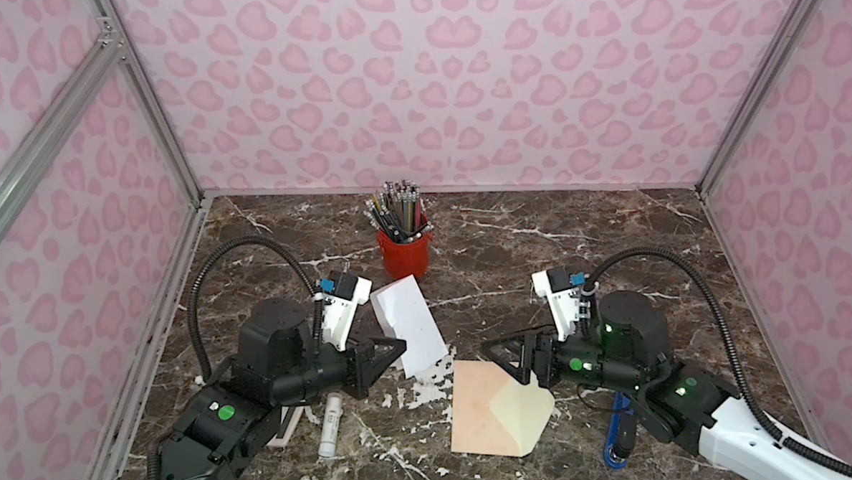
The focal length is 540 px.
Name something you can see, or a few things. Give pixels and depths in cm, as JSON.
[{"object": "blue stapler", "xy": [610, 436], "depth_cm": 86.9}]
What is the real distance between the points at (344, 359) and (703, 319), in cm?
73.0
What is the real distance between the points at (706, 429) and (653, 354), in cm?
8.5
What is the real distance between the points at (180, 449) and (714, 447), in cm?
51.8
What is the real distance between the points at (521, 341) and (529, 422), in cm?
28.4
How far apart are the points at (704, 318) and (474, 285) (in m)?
0.438
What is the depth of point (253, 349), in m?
0.544
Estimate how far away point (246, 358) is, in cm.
55.2
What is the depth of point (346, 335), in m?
0.638
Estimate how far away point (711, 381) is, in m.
0.573
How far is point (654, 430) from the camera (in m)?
0.575
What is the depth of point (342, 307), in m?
0.653
